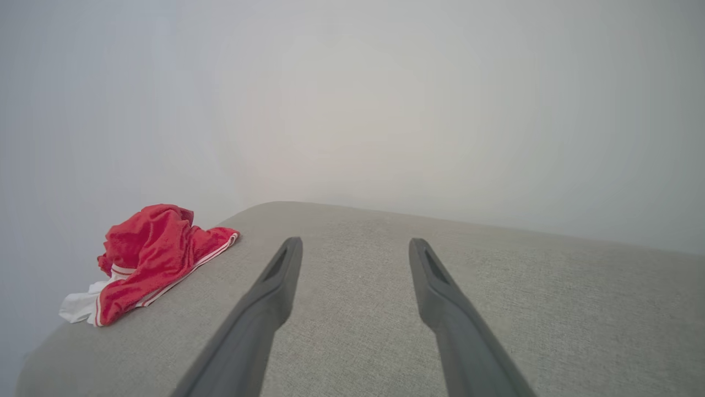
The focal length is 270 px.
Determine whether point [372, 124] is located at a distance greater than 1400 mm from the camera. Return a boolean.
False

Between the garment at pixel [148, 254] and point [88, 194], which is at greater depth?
Point [88, 194].

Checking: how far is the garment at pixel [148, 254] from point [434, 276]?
445 mm.

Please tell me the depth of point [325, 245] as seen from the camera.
399 mm.

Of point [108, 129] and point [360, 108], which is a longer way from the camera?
Point [108, 129].

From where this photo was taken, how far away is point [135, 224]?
397 mm.

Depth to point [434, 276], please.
89 mm.

